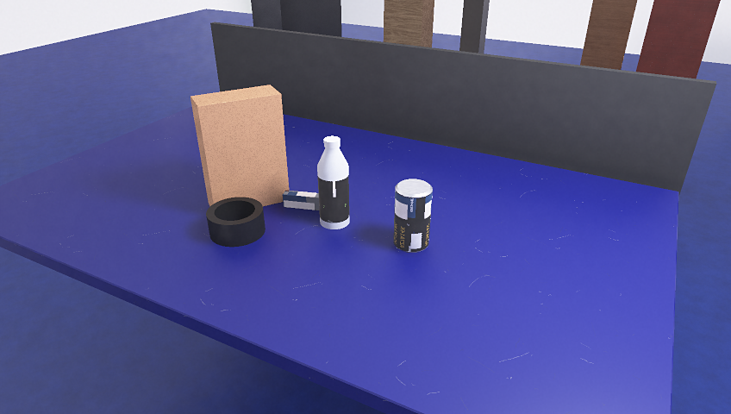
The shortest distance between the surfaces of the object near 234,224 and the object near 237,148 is 2 cm.
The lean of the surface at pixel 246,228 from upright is 0 deg.
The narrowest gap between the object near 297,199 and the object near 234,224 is 7 cm.
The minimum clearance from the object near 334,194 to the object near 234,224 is 11 cm.
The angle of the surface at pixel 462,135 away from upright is 0 deg.
